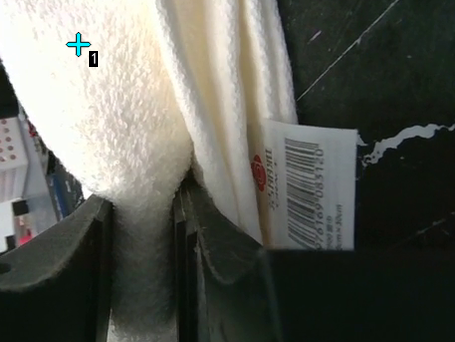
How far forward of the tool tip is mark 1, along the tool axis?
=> 0.5 in
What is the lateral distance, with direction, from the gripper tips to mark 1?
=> 0.7 in left
